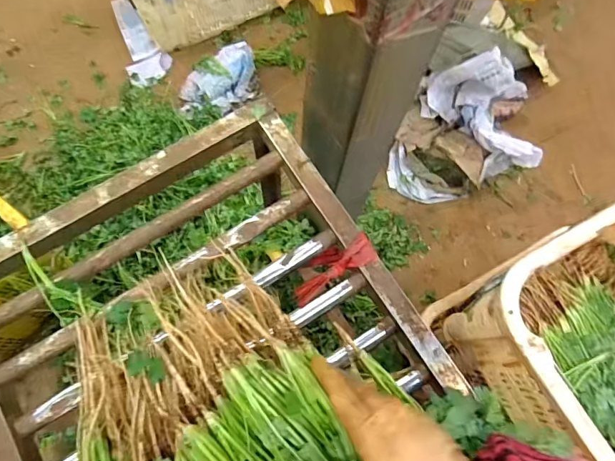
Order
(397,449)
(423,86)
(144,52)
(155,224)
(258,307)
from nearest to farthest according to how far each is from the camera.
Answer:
(397,449) → (258,307) → (155,224) → (423,86) → (144,52)

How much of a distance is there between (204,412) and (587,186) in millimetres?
1563

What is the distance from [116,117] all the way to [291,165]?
1.144 metres

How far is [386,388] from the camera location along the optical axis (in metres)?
0.430

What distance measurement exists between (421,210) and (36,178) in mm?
1220

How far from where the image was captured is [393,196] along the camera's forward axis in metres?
1.416

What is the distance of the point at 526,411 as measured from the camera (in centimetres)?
68.3

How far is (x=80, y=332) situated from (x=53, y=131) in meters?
1.213

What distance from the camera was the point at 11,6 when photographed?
5.360 ft

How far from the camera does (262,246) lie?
2.763 feet

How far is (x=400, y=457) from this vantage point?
0.303 meters

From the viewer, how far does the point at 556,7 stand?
1.787 metres

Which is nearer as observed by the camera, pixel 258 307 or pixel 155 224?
pixel 258 307

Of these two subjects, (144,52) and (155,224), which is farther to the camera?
(144,52)

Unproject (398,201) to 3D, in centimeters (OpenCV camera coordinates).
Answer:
(28.9, -9.0, 141.6)

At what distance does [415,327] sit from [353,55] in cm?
28.1

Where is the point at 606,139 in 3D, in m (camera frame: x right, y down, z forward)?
(1.082, -0.328, 1.641)

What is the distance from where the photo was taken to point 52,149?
4.532 ft

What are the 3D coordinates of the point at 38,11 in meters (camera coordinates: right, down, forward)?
(-0.994, -0.810, 1.599)

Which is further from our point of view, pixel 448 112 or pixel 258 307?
pixel 448 112

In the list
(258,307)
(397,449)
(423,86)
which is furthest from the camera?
(423,86)

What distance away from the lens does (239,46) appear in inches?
56.74

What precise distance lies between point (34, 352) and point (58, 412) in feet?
0.228
